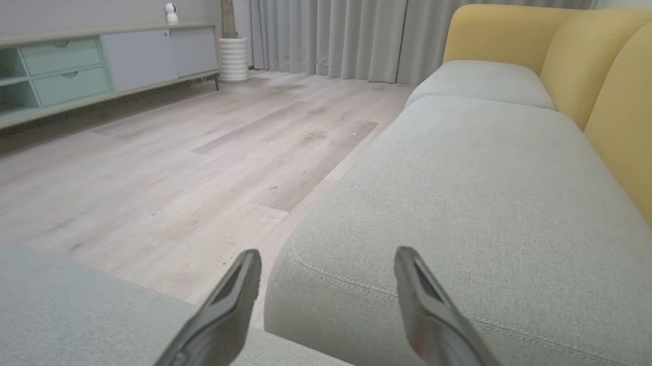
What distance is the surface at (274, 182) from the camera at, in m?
Estimated at 1.429 metres.
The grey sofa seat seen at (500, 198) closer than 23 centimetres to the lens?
no
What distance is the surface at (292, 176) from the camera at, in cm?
I'd say 149.7 centimetres.
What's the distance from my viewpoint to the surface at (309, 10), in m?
It's about 3.624 metres away.
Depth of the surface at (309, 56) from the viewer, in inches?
150.0 inches.
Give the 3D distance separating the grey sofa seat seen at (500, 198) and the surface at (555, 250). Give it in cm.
Around 13.4 centimetres.
